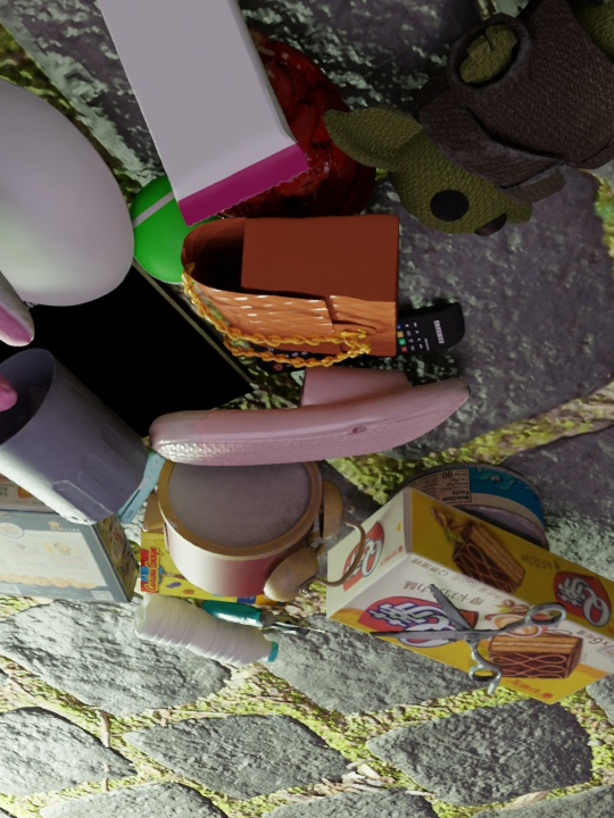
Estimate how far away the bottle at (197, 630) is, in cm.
96.9
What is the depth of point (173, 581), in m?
0.853
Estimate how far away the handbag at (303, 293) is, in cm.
59.5
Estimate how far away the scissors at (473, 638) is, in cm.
77.5
